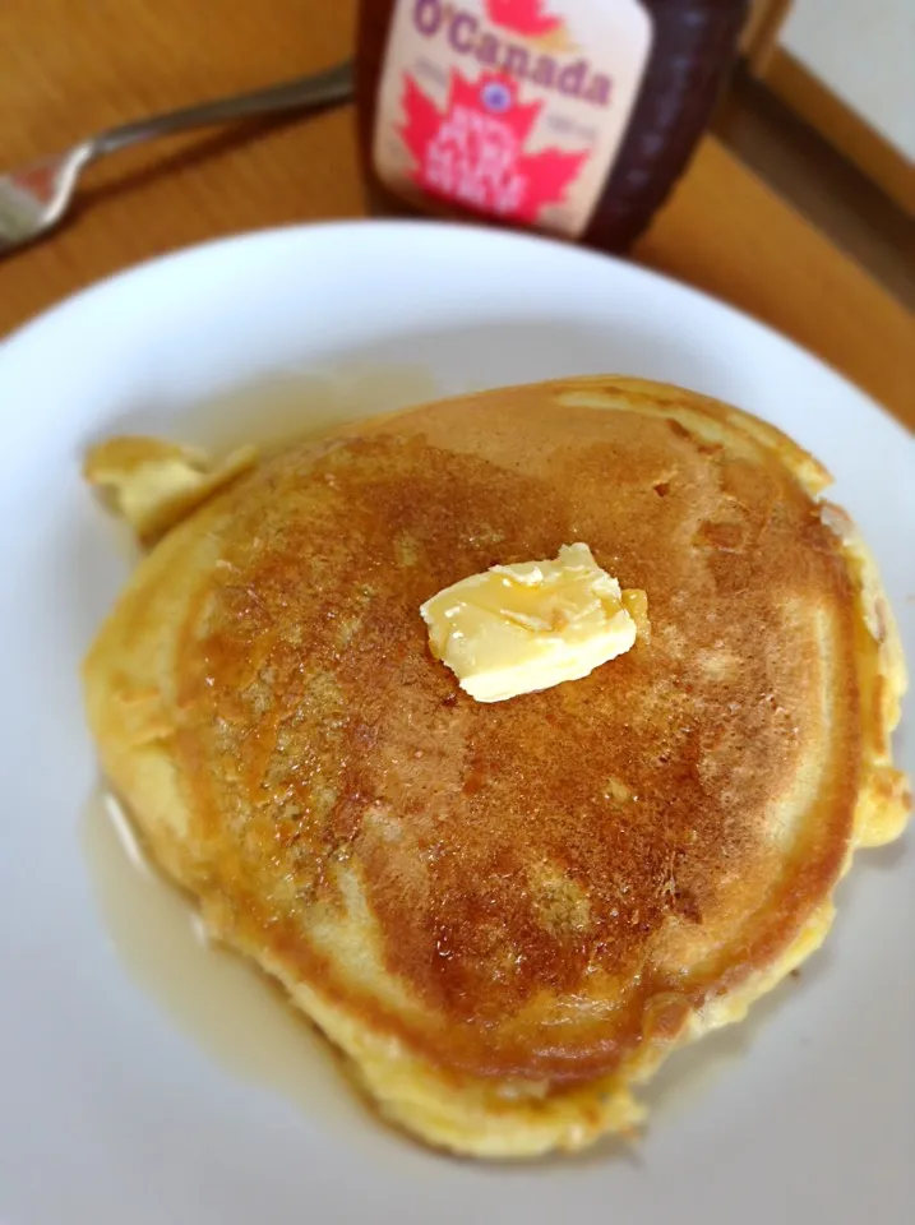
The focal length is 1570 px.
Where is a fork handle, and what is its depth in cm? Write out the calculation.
Position in the image: (231, 110)
Edge pixels: (86, 148), (351, 79)
Apparent span = √((351 - 86)² + (148 - 79)²) = 274 px
Physical span ≈ 6.3 cm
Depth = focal length × physical span / apparent span = 1570 × 6.3 / 274 = 36.1 cm
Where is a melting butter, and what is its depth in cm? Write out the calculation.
Position in the image: (530, 624)
Edge pixels: (430, 645), (645, 601)
Apparent span = √((645 - 430)² + (645 - 601)²) = 219 px
Physical span ≈ 3.6 cm
Depth = focal length × physical span / apparent span = 1570 × 3.6 / 219 = 25.8 cm
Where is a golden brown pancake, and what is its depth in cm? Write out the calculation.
Position in the image: (520, 804)
Edge pixels: (124, 791), (902, 689)
Apparent span = √((902 - 124)² + (791 - 689)²) = 785 px
Physical span ≈ 13.2 cm
Depth = focal length × physical span / apparent span = 1570 × 13.2 / 785 = 26.4 cm
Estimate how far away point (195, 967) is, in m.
0.265
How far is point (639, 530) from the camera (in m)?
0.277
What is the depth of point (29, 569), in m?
0.277
